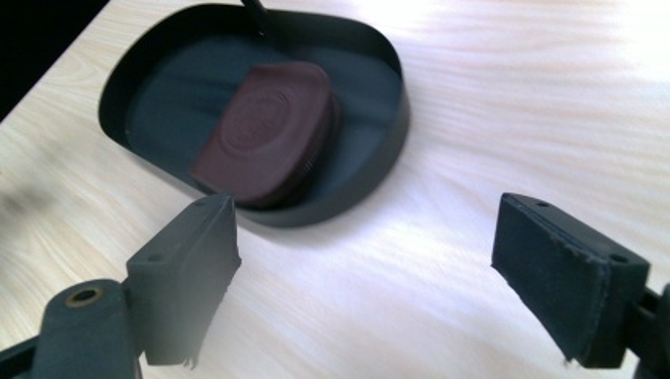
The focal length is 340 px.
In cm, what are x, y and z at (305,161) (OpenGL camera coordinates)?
(-1.7, 1.7, -21.0)

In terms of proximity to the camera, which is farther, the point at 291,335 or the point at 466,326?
the point at 291,335

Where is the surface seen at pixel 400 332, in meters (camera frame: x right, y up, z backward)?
(0.033, -0.072, -0.171)

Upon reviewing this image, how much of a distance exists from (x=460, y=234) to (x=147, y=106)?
30.9 cm

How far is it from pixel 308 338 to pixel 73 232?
0.772 ft

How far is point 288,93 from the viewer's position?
0.23 m

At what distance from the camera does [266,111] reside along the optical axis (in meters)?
0.23

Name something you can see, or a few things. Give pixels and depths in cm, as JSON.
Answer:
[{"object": "tray", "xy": [380, 150], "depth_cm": 18.8}, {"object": "pouch", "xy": [271, 130], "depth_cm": 22.2}]

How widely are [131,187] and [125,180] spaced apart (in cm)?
1.2

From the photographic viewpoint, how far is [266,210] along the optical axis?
0.705ft

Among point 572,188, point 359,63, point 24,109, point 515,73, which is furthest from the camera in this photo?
point 24,109

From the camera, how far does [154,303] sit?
66 millimetres

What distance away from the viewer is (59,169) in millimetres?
338

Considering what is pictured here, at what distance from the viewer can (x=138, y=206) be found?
27.5 centimetres

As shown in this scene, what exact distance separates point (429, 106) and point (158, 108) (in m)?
0.25

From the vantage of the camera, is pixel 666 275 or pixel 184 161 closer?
pixel 666 275

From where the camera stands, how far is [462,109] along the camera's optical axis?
0.698ft

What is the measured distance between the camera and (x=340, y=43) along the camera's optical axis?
0.26 meters
